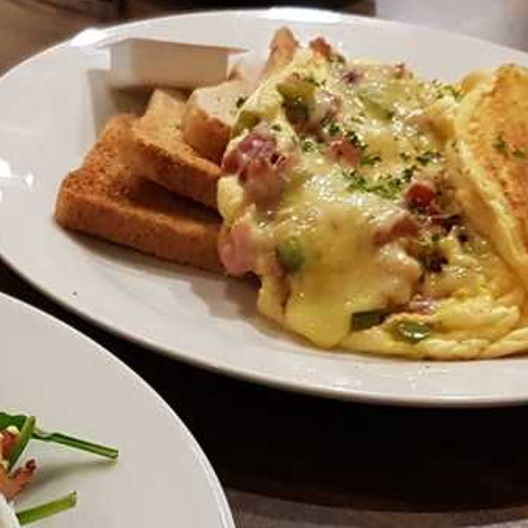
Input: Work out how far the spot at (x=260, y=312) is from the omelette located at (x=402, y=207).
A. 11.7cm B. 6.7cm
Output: B
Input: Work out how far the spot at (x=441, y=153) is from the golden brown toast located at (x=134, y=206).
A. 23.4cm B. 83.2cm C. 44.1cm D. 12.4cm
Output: D
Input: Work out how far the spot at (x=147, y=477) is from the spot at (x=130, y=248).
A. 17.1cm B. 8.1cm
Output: A
